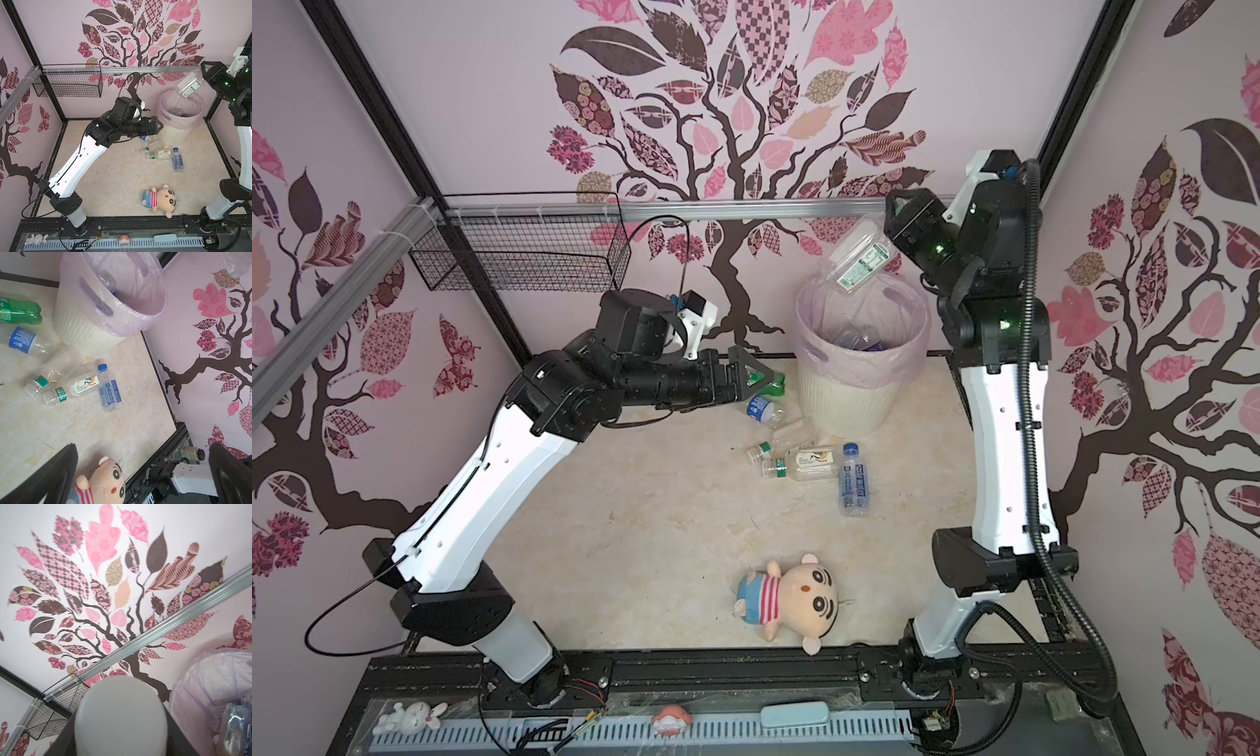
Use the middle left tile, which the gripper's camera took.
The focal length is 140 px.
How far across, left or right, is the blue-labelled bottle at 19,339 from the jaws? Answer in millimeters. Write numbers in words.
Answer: three hundred six millimetres left
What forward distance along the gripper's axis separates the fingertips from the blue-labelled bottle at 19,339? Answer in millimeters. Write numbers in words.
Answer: two hundred ninety-six millimetres
